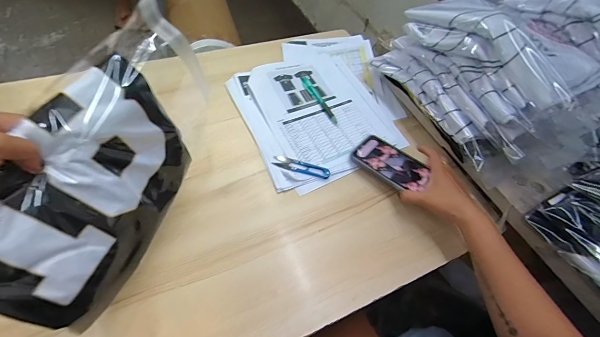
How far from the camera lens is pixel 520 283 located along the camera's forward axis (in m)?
0.415

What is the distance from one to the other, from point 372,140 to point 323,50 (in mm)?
284

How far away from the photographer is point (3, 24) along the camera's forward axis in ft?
5.887

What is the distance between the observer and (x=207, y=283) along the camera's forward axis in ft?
1.423

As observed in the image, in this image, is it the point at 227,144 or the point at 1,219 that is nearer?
the point at 1,219

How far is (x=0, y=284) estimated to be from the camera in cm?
26.7

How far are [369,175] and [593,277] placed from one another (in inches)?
13.15

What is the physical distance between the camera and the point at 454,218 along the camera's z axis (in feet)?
1.543

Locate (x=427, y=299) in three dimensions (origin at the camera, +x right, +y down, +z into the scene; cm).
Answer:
(39.3, 40.3, 96.3)

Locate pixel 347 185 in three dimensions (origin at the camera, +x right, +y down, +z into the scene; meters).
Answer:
(0.087, 0.032, 0.567)

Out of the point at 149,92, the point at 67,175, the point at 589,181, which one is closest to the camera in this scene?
the point at 67,175

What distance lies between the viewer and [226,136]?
577 mm

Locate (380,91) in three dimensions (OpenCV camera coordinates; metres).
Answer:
(0.180, -0.173, 0.697)

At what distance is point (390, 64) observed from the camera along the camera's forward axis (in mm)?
652

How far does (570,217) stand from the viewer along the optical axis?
0.428m

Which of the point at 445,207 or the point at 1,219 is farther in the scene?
the point at 445,207

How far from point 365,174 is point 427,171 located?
0.350 feet

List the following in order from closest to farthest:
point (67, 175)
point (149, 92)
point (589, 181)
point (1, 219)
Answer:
1. point (1, 219)
2. point (67, 175)
3. point (149, 92)
4. point (589, 181)

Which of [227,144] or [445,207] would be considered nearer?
[445,207]

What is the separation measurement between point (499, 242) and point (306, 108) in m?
0.401

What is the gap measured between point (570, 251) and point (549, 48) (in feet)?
1.056

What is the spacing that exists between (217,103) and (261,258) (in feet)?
1.050

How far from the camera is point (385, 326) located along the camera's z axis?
3.554 ft
